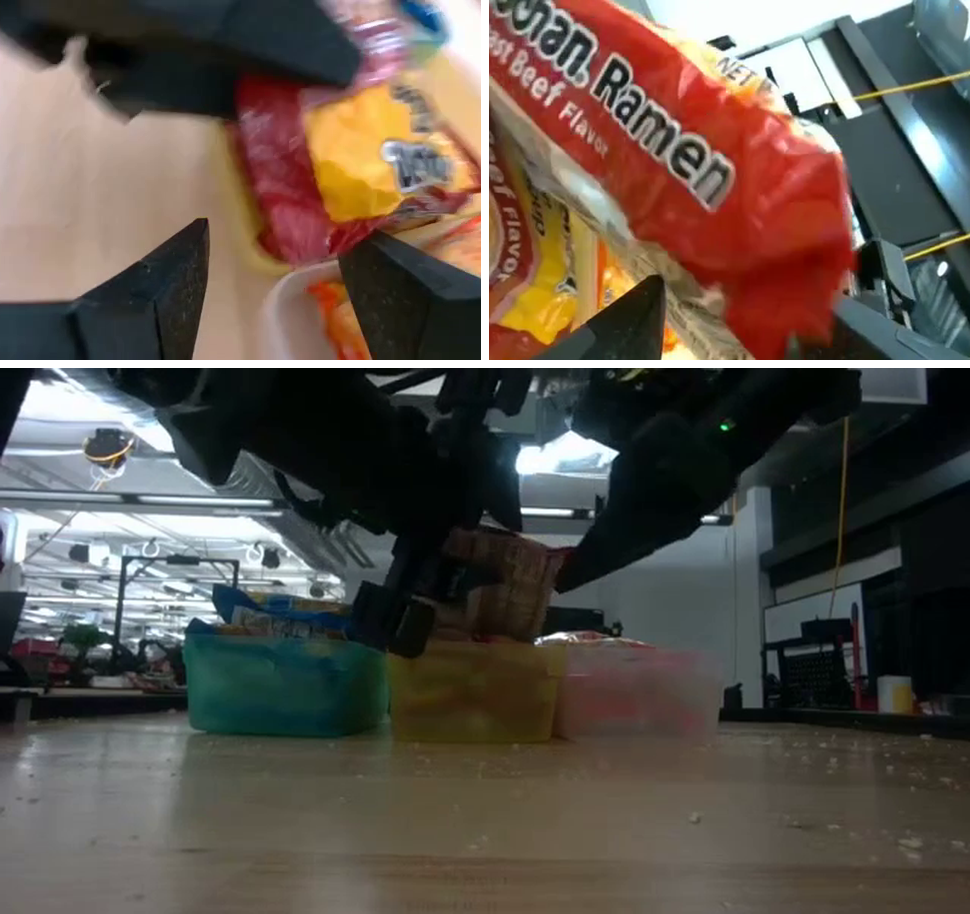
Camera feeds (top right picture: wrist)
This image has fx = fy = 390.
Q: Should the jaws be shifted right to match up with the top red packet at (664, 134)? Yes or no?
A: No.
